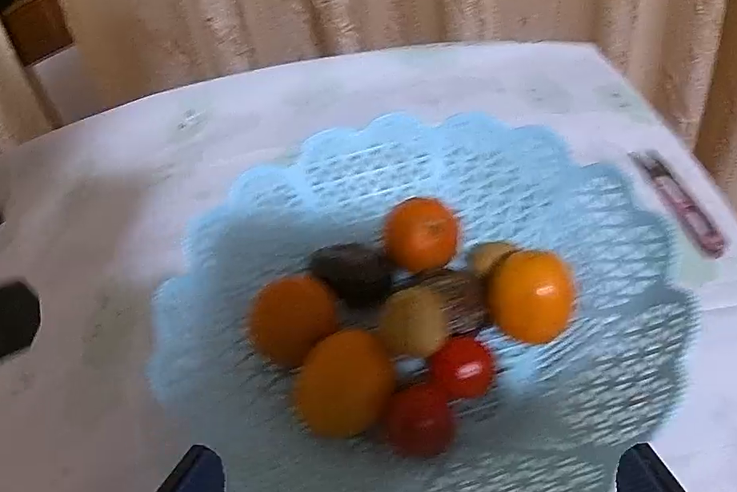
Could you tell me the width of the small tan fruit near (414,320) (m)? 0.026 metres.
What does the red tomato near (462,368) measure across (m)? 0.026 metres.
Determine the physical width of the dark fruit near (356,270). Measure in m. 0.036 metres.
Planning a pinch grasp on the yellow fruit near (342,389): how wide is it (m)? 0.036 metres.
Can you tell me which is farther away, the dark fruit near (356,270) or the light blue lattice basket? The dark fruit.
